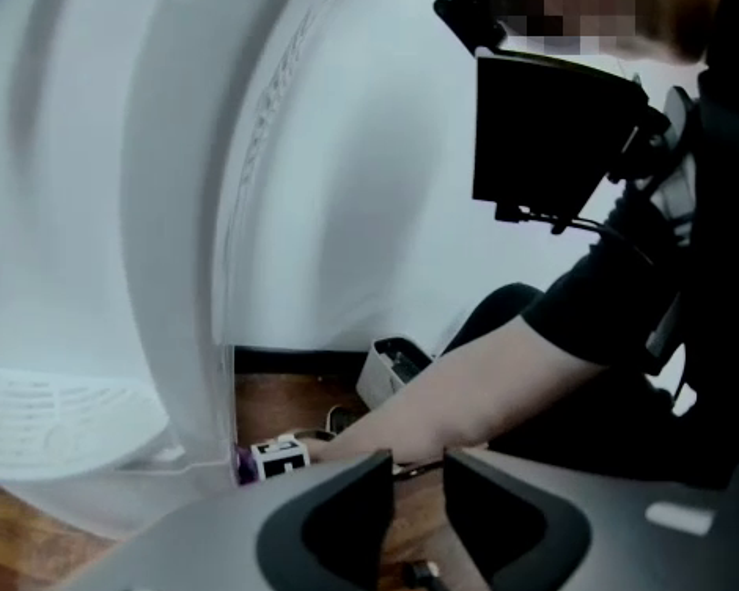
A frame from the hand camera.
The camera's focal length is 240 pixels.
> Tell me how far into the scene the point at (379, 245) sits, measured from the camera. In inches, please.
around 21.5in
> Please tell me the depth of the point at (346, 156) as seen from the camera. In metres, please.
around 0.426m
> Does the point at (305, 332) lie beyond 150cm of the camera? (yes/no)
no
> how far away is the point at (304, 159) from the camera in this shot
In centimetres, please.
around 41.0cm
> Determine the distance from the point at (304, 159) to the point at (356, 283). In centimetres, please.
around 29.1cm
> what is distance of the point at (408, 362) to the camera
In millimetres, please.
around 677mm
